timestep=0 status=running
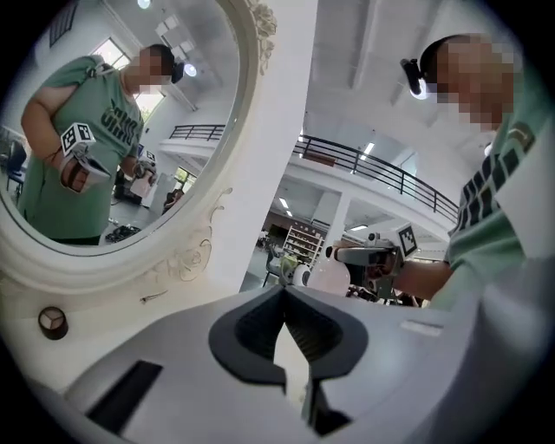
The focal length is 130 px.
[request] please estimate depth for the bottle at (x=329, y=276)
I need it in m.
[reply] 0.22 m from the camera.
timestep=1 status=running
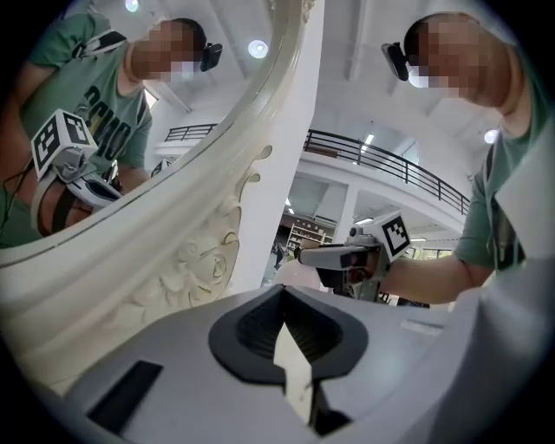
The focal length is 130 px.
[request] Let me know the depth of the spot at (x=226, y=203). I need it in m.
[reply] Somewhere near 0.17 m.
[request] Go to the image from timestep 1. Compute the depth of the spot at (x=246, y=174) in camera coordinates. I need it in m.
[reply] 0.20 m from the camera.
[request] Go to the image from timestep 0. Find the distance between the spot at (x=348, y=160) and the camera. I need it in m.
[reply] Close to 2.99 m.
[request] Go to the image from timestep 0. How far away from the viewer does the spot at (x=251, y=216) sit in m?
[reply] The camera is 0.67 m from the spot at (x=251, y=216).
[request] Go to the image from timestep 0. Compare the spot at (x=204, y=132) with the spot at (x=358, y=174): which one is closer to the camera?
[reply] The closer one is the spot at (x=358, y=174).
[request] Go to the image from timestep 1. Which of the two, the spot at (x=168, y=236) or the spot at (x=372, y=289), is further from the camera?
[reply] The spot at (x=372, y=289) is further.
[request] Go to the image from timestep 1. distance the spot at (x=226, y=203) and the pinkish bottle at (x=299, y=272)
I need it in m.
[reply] Best guess: 0.15 m.
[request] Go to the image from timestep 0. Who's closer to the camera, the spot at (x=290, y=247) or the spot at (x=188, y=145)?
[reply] The spot at (x=188, y=145).
